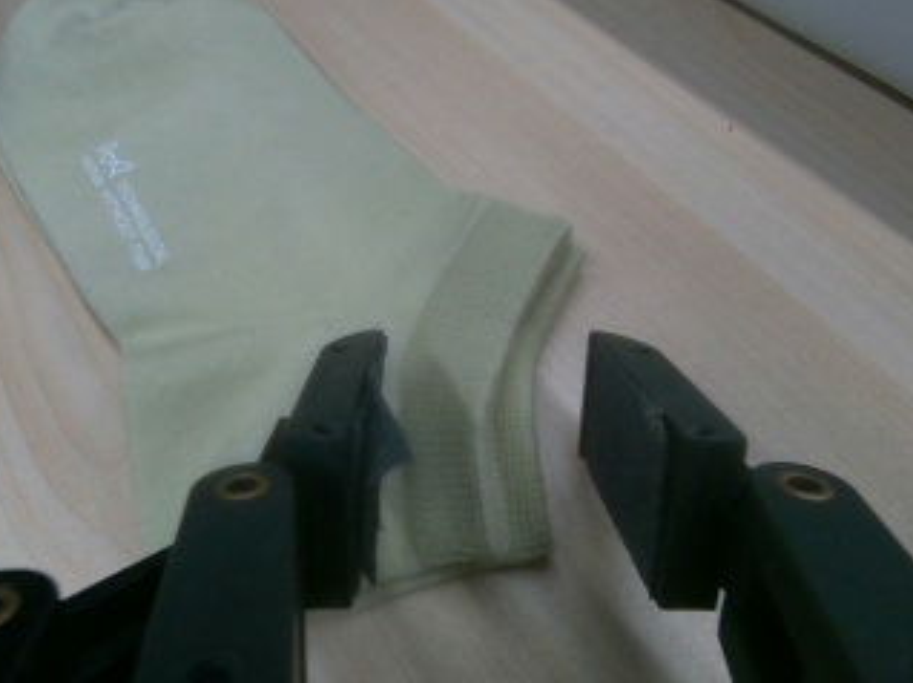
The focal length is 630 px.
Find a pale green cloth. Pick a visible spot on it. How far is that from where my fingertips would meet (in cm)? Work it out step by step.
Where the fingertips would meet: at (476, 375), depth ≈ 11.2 cm
Pale green cloth: at (256, 233), depth ≈ 14.6 cm
Forward = object depth - fingertip depth = 14.6 - 11.2 = 3.4 cm
Right of the fingertips ≈ -4.8 cm
Down from the fingertips ≈ -3.1 cm
Straight-line distance = sqrt(forward^2 + right^2 + down^2) = sqrt(3.4^2 + (-4.8)^2 + (-3.1)^2) = 6.6 cm
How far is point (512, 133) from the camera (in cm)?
15.3
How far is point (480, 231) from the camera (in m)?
0.137
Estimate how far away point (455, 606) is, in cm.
10.6
